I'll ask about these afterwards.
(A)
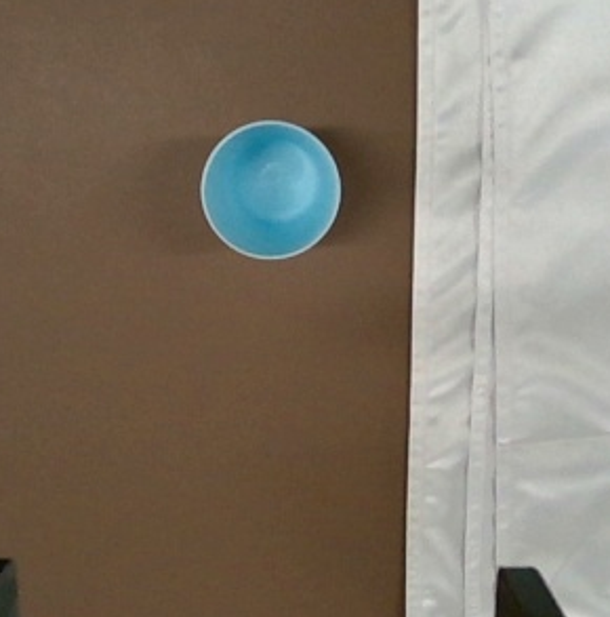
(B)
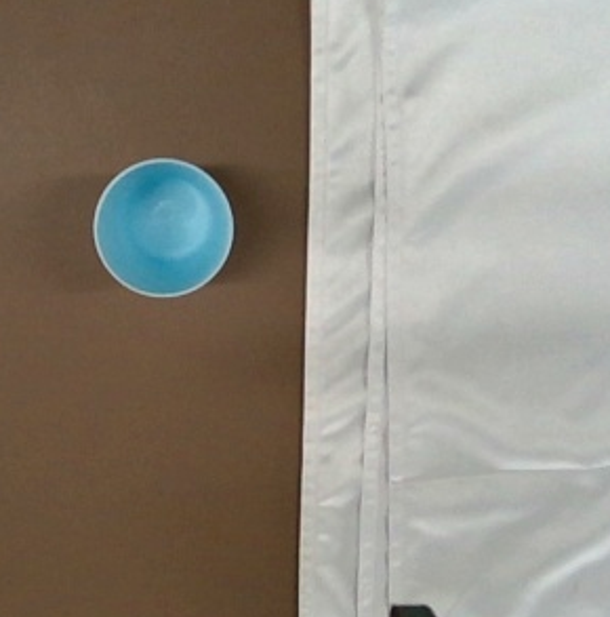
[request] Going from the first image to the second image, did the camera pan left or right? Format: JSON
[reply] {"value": "right"}
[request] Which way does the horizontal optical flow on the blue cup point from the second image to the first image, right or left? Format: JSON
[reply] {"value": "right"}
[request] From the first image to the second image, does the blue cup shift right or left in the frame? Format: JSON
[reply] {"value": "left"}
